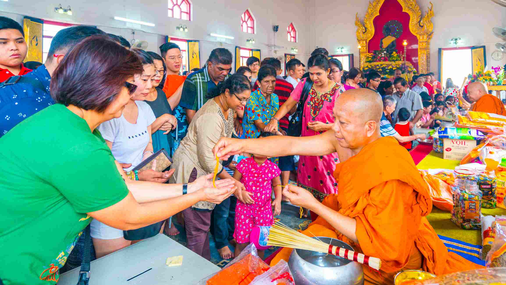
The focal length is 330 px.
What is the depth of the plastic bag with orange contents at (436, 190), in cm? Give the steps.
Edge pixels: (420, 170), (451, 211)
Real size ~ 38.1 cm
Apparent size = sqrt((451 - 420)**2 + (211 - 170)**2) = 51 px
Distance = focal length * real size / apparent size = 330 * 38.1 / 51 = 246.5 cm
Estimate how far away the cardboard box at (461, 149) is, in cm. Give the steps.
Edge pixels: (443, 144), (476, 145)
Real size ~ 35.7 cm
Apparent size = sqrt((476 - 443)**2 + (145 - 144)**2) = 33 px
Distance = focal length * real size / apparent size = 330 * 35.7 / 33 = 357.0 cm
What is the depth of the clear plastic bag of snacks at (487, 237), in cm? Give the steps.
Edge pixels: (487, 215), (485, 259)
Real size ~ 24.4 cm
Apparent size = sqrt((487 - 485)**2 + (259 - 215)**2) = 44 px
Distance = focal length * real size / apparent size = 330 * 24.4 / 44 = 183.0 cm
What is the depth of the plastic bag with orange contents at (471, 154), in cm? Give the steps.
Edge pixels: (460, 164), (485, 143)
Real size ~ 31.7 cm
Apparent size = sqrt((485 - 460)**2 + (164 - 143)**2) = 33 px
Distance = focal length * real size / apparent size = 330 * 31.7 / 33 = 317.0 cm
